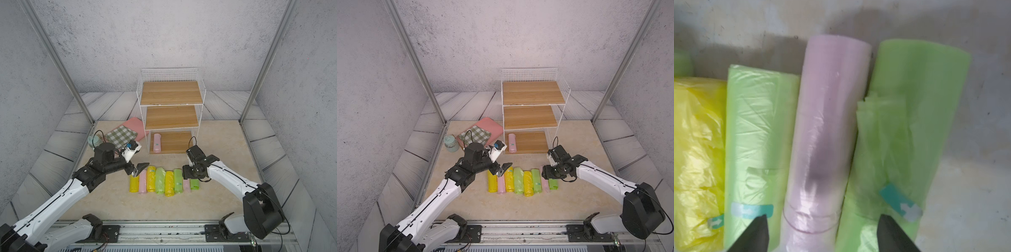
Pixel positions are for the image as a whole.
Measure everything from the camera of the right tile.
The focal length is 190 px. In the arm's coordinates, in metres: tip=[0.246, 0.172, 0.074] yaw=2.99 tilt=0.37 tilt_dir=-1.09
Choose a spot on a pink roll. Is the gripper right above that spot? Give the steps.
Pink roll: pixel (823, 125)
Going straight down, the gripper lands at: (834, 192)
Offset right in the image ≈ -0.006 m
Offset up in the image ≈ 0.042 m
Image right, in the arm's axes = (cos(yaw), sin(yaw)) = (cos(2.99), sin(2.99)) = (-0.989, 0.151)
Image up, in the arm's axes = (-sin(yaw), cos(yaw)) = (-0.151, -0.989)
Move = offset right * image right + offset up * image up = -0.006 * (-0.989, 0.151) + 0.042 * (-0.151, -0.989) = (0.000, -0.042) m
Target = tip + move = (0.246, 0.172) + (0.000, -0.042) = (0.246, 0.130) m
Length of the move = sqrt(0.000^2 + (-0.042)^2) = 0.042 m
Lined up (within 0.02 m)? 0.042 >= 0.02, so no
